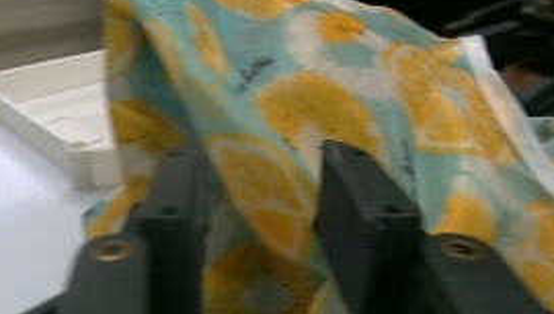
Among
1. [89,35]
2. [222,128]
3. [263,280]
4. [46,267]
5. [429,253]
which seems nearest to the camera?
[429,253]

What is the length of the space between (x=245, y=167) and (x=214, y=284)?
2.56 inches

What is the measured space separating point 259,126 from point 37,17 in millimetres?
1687

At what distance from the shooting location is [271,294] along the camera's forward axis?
16.6 cm

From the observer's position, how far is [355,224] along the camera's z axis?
81 mm

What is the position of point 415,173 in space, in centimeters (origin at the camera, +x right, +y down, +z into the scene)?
(3.9, 0.5, 13.5)

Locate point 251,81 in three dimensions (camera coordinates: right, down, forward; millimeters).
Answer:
(-9, -25, 145)

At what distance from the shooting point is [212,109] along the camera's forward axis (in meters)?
0.12

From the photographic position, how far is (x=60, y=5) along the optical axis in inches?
60.60

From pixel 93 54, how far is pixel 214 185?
1.407 feet

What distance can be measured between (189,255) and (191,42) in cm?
8.4

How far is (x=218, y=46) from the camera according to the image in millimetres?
149

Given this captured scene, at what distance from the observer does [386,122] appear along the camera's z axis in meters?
0.15

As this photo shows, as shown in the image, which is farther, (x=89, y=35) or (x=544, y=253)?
(x=89, y=35)

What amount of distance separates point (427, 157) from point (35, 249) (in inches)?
9.93

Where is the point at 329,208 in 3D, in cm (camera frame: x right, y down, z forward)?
(1.0, 1.0, 9.4)

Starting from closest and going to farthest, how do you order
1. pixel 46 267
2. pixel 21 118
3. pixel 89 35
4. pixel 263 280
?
pixel 263 280
pixel 46 267
pixel 21 118
pixel 89 35

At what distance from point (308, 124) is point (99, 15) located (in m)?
1.79

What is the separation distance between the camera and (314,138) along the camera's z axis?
0.13 m

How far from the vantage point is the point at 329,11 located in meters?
0.17

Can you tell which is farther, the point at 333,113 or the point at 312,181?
the point at 333,113

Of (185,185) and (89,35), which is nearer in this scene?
(185,185)

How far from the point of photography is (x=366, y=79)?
15.7cm
